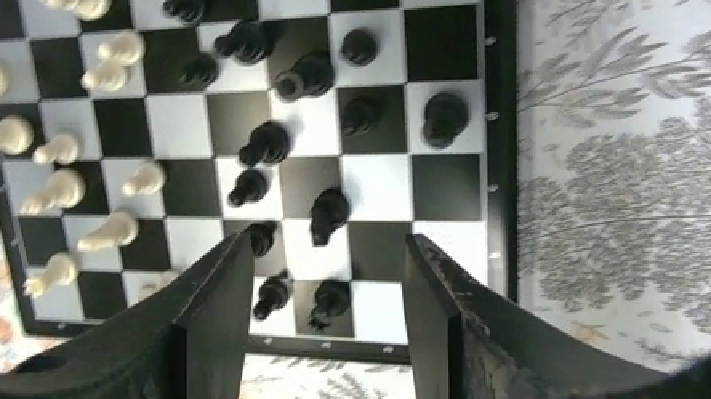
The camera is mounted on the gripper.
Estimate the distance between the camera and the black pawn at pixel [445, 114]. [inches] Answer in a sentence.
In camera coordinates, the black pawn at pixel [445, 114] has a depth of 10.3 in.

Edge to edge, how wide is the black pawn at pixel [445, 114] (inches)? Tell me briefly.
The black pawn at pixel [445, 114] measures 0.7 in across.

